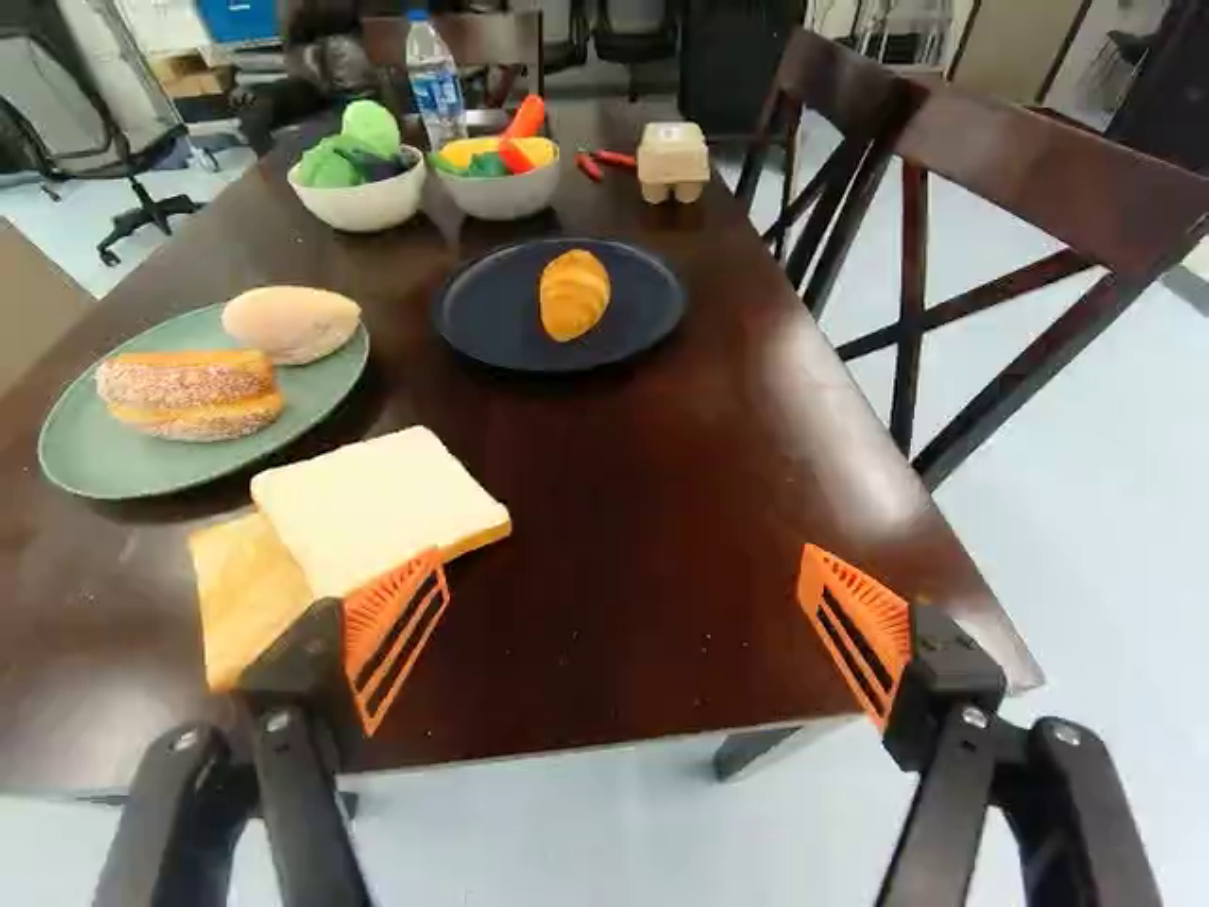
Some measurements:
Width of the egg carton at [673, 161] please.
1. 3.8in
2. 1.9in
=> 1.
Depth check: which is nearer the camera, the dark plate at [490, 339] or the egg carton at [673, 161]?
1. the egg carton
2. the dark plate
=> 2.
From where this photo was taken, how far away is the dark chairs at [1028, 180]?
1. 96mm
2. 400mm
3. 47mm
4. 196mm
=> 2.
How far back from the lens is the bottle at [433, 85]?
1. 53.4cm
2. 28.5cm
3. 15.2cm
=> 1.
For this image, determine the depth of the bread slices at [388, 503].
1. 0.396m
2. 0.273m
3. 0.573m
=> 2.
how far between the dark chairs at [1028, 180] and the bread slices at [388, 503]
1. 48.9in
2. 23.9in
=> 2.
